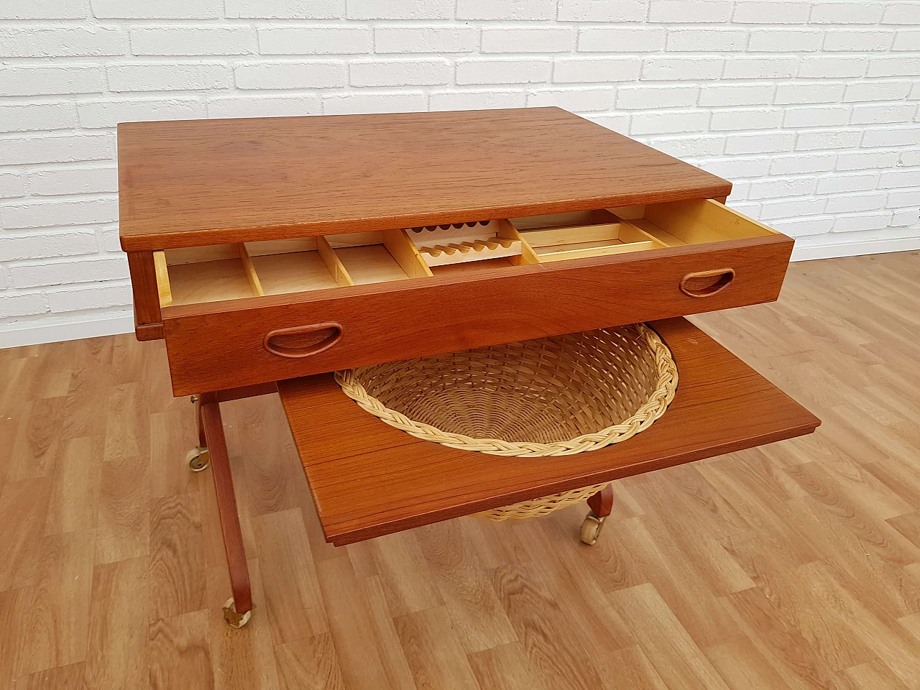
**Need depth of the vintage sewing table from the camera.**
0.950 m

**Of the two, the woven rattan basket seen at column 526, row 398 and the open drawer seen at column 450, row 287, which is closest to the camera?**
The open drawer

**ok so the open drawer seen at column 450, row 287 or the woven rattan basket seen at column 526, row 398, which is the big one**
The open drawer

**Please compute the straight-line distance between the vintage sewing table seen at column 433, row 284 and the open drawer seen at column 450, row 287.**
0.016 m

